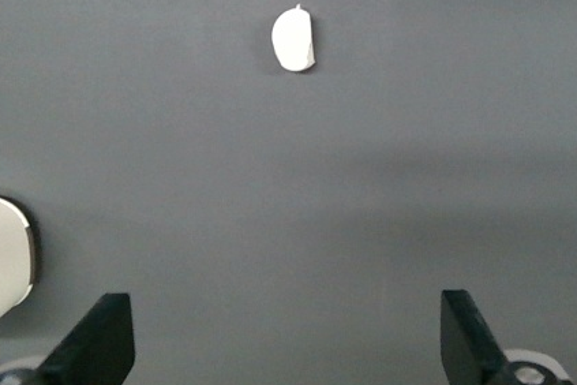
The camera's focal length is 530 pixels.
Q: you're the gripper. is the bun less than 60 centimeters from your fingertips?
A: Yes
